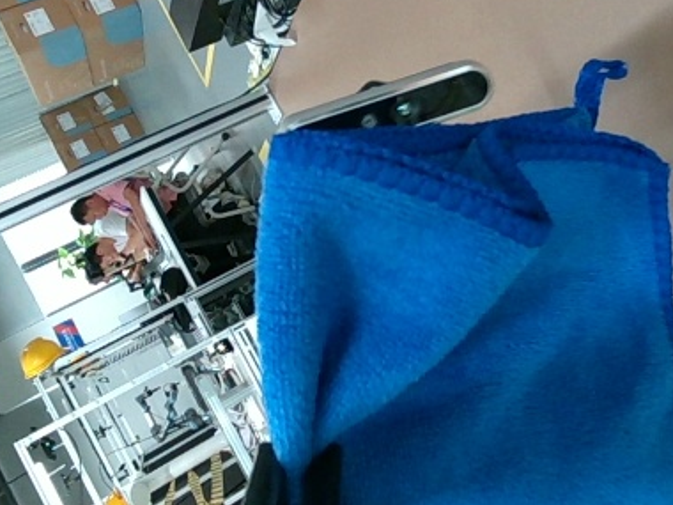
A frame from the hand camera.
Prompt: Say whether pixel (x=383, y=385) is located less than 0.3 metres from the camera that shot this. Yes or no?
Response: Yes

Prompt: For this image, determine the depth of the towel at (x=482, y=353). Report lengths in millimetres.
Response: 168 millimetres

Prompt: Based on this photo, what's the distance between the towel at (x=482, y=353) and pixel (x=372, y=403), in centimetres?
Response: 3.4 centimetres

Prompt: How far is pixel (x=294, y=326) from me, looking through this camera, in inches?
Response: 5.7 inches

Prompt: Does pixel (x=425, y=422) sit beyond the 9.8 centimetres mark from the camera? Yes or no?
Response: Yes

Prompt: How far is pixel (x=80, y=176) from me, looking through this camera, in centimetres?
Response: 125.5 centimetres

